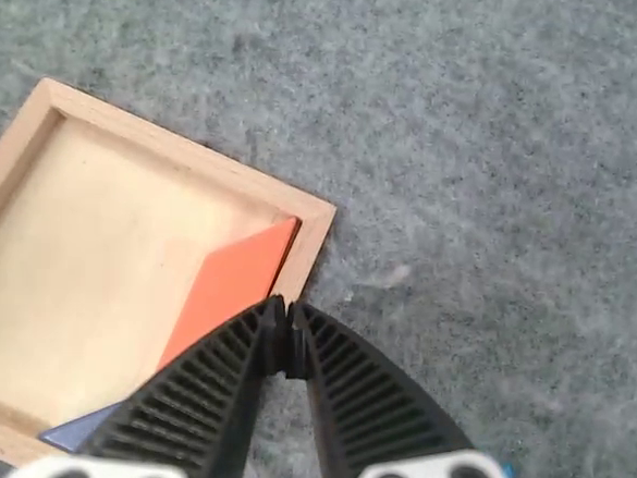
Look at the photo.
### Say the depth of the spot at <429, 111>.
20.5 centimetres

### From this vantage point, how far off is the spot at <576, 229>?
19.8 centimetres

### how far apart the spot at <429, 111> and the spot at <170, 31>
11.3 centimetres

